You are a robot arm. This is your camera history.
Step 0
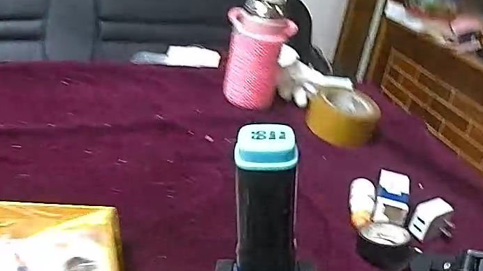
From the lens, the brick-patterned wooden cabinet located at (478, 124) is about 118.2 cm away.
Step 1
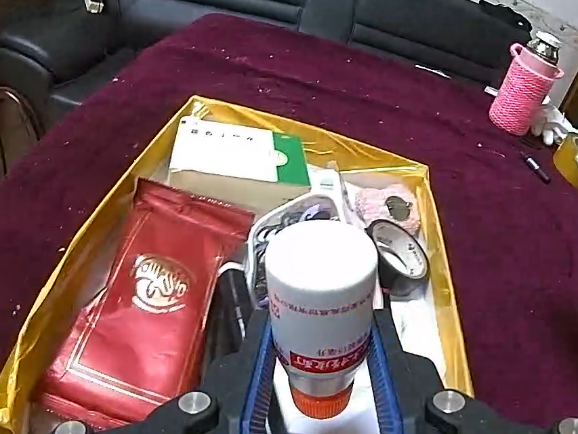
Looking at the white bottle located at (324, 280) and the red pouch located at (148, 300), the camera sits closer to the white bottle.
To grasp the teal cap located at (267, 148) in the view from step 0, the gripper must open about 1.4 cm.
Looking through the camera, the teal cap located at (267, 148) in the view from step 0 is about 9.4 cm away.
